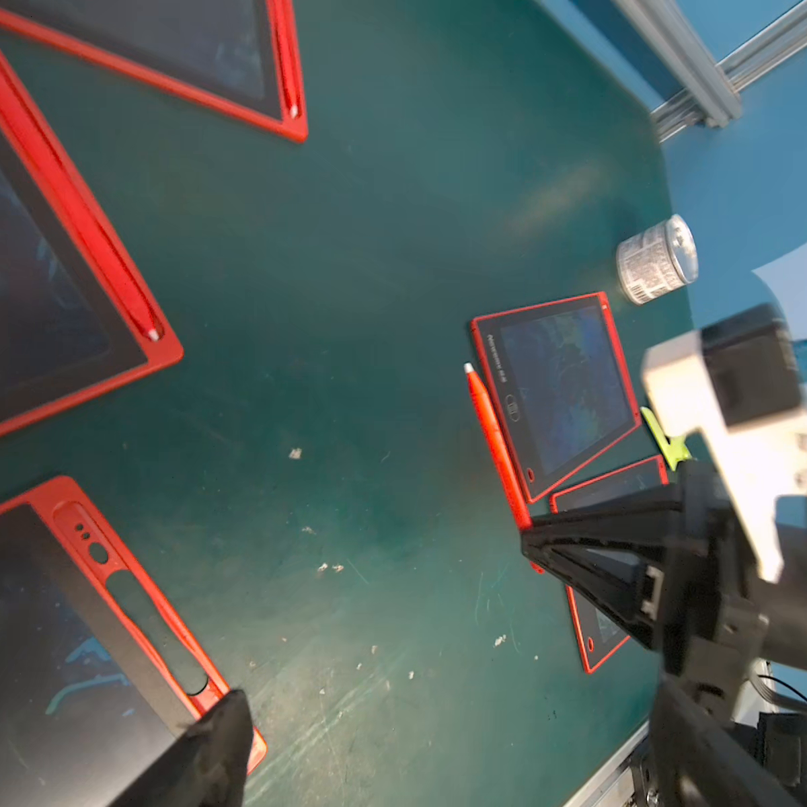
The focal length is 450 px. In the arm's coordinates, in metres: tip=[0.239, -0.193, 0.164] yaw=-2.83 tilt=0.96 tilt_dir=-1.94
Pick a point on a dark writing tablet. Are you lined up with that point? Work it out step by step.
Dark writing tablet: at (547, 348)
Spot straight below the gripper: (229, 619)
Offset right in the image ≈ 0.244 m
Offset up in the image ≈ 0.189 m
Image right, in the arm's axes = (cos(yaw), sin(yaw)) = (cos(-2.83), sin(-2.83)) = (-0.952, -0.307)
Image up, in the arm's axes = (-sin(yaw), cos(yaw)) = (0.307, -0.952)
Move = offset right · image right + offset up · image up = 0.244 · (-0.952, -0.307) + 0.189 · (0.307, -0.952) = (-0.174, -0.255) m
Target = tip + move = (0.239, -0.193) + (-0.174, -0.255) = (0.065, -0.448) m
Distance to move = √((-0.174)² + (-0.255)²) = 0.309 m
Lined up (within 0.02 m)? 0.309 ≥ 0.02, so no
